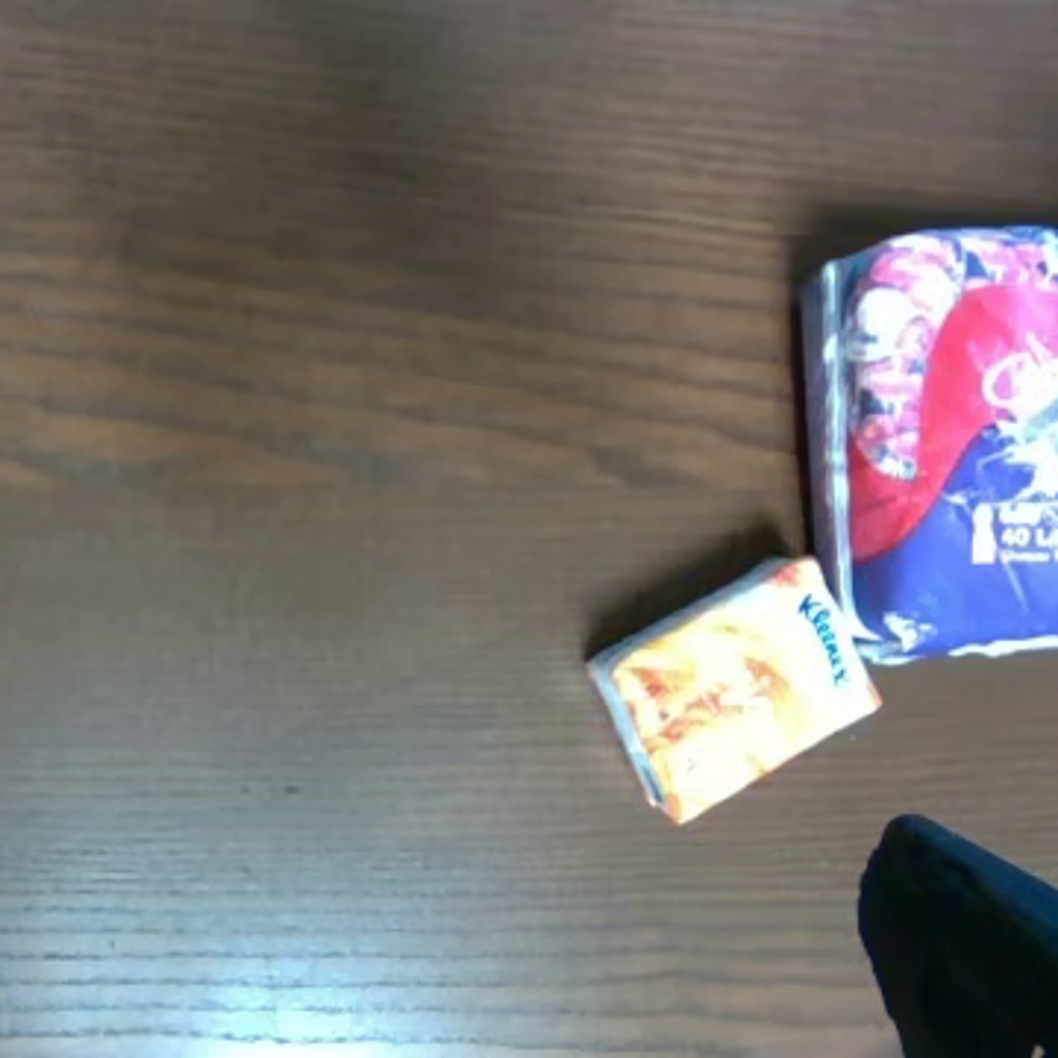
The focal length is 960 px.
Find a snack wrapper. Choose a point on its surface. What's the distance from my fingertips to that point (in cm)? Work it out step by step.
Where the fingertips would meet: pixel (396, 870), depth: about 9.5 cm
Snack wrapper: pixel (733, 686), depth: about 28.4 cm
Forward = object depth - fingertip depth = 28.4 - 9.5 = 18.9 cm
Right of the fingertips: about 9.8 cm
Down from the fingertips: about 1.2 cm
Straight-line distance = sqrt(forward^2 + right^2 + down^2) = sqrt(18.9^2 + 9.8^2 + 1.2^2) = 21.3 cm
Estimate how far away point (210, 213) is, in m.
0.299
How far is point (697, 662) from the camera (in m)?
0.283
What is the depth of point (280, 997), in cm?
28.2
